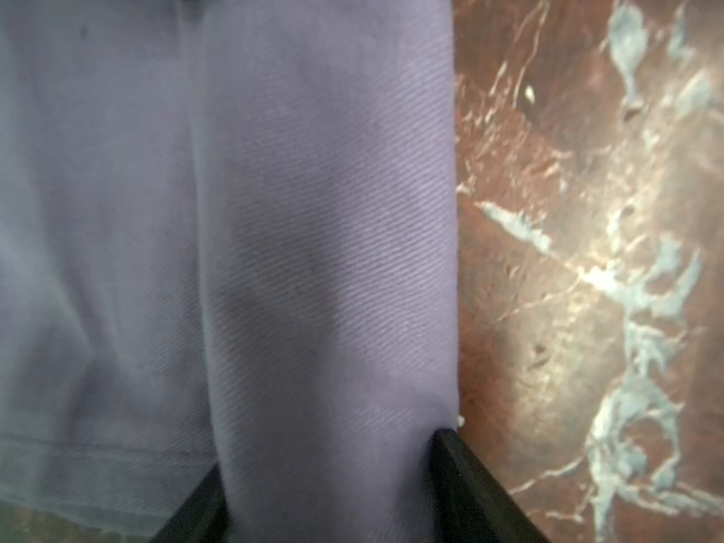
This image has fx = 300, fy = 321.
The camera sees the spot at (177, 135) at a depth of 87 millimeters.
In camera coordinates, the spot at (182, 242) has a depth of 92 millimeters.
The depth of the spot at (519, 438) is 95 millimeters.
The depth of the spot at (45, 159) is 95 millimeters.
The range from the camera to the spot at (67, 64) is 90 millimeters.
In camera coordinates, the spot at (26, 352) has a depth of 103 millimeters.
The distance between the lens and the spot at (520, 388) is 92 millimeters.
